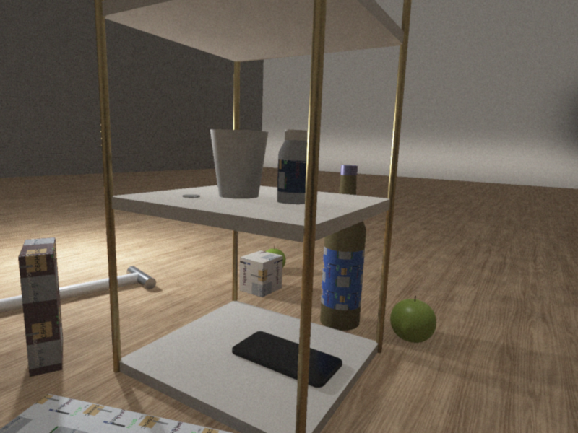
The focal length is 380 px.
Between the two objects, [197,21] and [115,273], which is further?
[115,273]

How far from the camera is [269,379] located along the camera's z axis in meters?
0.52

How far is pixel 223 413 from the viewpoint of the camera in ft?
1.50

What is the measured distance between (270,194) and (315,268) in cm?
51.7

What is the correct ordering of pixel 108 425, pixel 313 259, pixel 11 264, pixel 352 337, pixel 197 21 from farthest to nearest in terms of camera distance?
pixel 11 264 → pixel 352 337 → pixel 197 21 → pixel 108 425 → pixel 313 259

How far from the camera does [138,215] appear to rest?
1.74 meters

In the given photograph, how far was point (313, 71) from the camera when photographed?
0.33 meters

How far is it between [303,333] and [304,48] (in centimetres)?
43.1

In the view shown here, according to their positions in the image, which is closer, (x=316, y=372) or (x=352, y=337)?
(x=316, y=372)

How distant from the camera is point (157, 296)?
0.83 meters

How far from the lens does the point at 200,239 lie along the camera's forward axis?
1.33 meters

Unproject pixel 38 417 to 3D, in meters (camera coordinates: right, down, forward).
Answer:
(-0.275, 0.221, 0.420)

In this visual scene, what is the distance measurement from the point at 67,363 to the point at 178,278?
0.39m

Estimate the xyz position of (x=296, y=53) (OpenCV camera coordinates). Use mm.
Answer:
(12, -265, 618)

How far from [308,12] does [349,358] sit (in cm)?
47.6

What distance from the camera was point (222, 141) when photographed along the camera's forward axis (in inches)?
20.04

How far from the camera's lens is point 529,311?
821 mm

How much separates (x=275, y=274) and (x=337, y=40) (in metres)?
0.52

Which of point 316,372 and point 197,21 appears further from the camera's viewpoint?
point 316,372

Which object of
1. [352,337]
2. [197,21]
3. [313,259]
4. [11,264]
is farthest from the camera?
[11,264]

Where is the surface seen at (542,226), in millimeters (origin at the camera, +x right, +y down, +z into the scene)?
(1197, 49, 1800)

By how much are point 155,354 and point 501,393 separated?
50.1cm

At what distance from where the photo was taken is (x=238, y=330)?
0.65 metres
